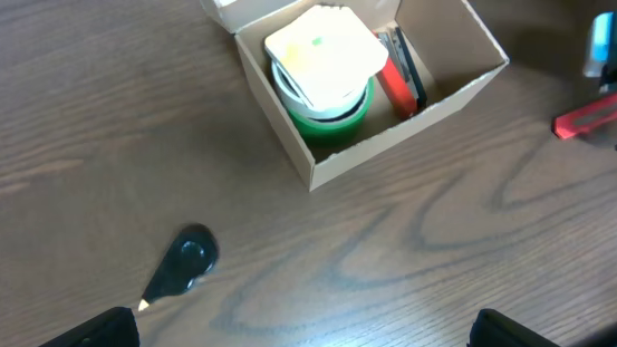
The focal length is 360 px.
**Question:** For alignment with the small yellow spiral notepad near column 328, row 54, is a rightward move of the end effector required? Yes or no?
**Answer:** Yes.

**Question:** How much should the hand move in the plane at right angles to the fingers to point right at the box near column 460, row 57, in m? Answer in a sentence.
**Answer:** The sideways and vertical offset from the gripper's axis to the box near column 460, row 57 is 0.154 meters to the right and 0.044 meters up.

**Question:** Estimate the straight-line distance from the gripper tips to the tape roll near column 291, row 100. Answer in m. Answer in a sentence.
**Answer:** Measured at the fingertips, my distance to the tape roll near column 291, row 100 is 0.249 meters.

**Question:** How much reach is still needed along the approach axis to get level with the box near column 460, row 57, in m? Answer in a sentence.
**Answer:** The forward offset of the box near column 460, row 57 from the gripper's fingertips along the tool axis is 0.302 meters.

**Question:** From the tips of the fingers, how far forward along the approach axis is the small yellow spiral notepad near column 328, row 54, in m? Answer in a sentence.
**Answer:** Along the gripper's pointing direction, the small yellow spiral notepad near column 328, row 54 lies ahead of the fingertips by 0.258 meters.

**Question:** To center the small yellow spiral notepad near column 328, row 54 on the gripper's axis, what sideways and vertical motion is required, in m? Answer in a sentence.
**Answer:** Move the gripper 0.024 meters to the right and 0.050 meters up.

